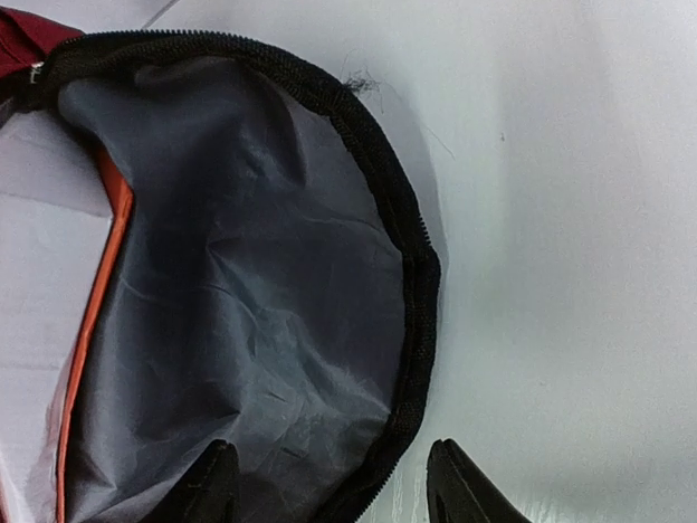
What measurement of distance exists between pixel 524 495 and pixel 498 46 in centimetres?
15.8

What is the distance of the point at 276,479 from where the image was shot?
0.441ft

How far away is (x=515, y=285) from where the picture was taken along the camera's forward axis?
0.371 feet

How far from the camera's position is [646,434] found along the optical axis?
0.272 feet

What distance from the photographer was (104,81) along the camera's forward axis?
8.7 centimetres

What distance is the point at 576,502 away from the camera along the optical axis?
9.0cm

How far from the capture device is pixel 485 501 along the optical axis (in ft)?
0.21

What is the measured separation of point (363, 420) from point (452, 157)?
9.9 cm

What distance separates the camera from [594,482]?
0.09 m

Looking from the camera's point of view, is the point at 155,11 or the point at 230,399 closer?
the point at 230,399

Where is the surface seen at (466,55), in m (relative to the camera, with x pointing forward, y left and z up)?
(0.129, -0.046, 0.079)

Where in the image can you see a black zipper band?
(413, 286)

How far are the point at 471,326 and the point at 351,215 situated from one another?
56mm

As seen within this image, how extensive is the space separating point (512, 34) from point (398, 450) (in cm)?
15.8

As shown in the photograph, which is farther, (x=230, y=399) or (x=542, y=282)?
(x=230, y=399)

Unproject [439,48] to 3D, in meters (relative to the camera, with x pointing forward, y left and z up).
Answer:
(0.136, -0.037, 0.085)

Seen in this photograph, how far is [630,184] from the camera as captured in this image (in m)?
0.10

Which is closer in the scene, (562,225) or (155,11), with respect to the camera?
(562,225)
